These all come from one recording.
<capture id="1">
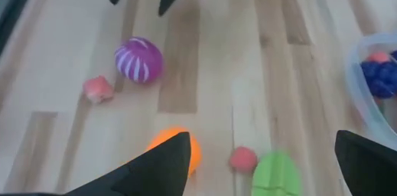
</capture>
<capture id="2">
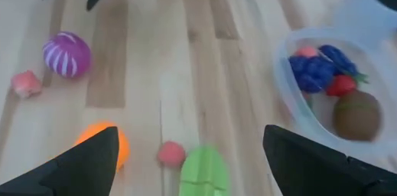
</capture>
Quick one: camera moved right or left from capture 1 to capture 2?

Right.

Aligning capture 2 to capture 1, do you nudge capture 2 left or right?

Right.

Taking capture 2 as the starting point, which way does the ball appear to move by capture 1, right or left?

Right.

